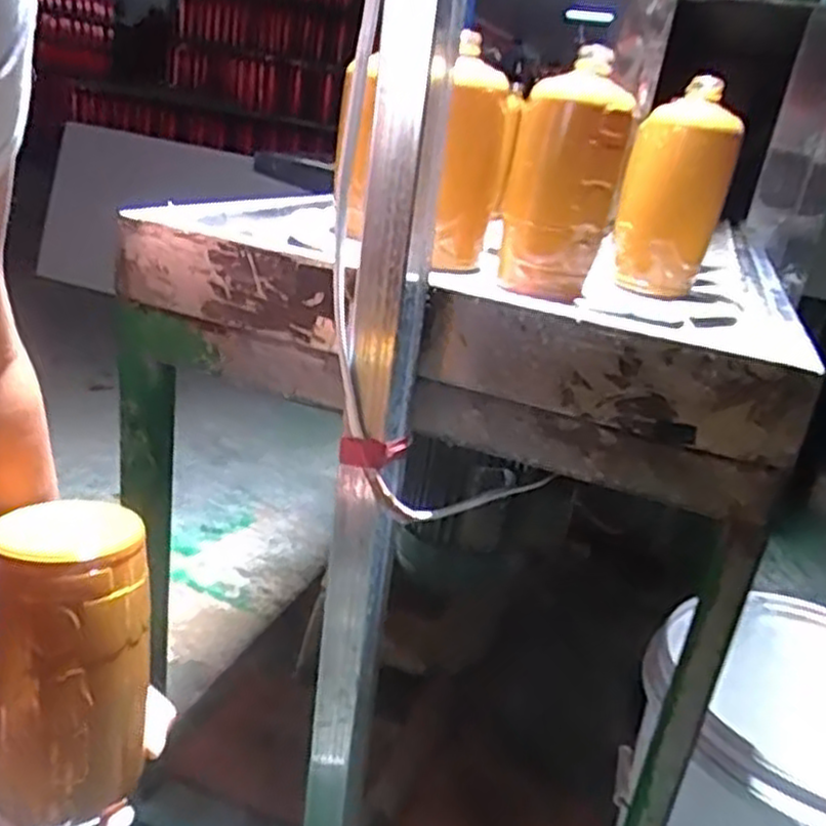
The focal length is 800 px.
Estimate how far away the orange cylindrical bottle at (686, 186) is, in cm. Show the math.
Endpoints: (708, 74), (644, 294)
Actual span ~ 21.5 cm
Span in pixels = sqrt((708 - 644)**2 + (294 - 74)**2) = 229 px
Distance from the camera = focal length * actual span / span in pixels = 800 * 21.5 / 229 = 75.1 cm
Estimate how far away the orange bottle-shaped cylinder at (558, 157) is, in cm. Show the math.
Endpoints: (596, 43), (539, 299)
Actual span ~ 21.2 cm
Span in pixels = sqrt((596 - 539)**2 + (299 - 43)**2) = 262 px
Distance from the camera = focal length * actual span / span in pixels = 800 * 21.2 / 262 = 64.7 cm
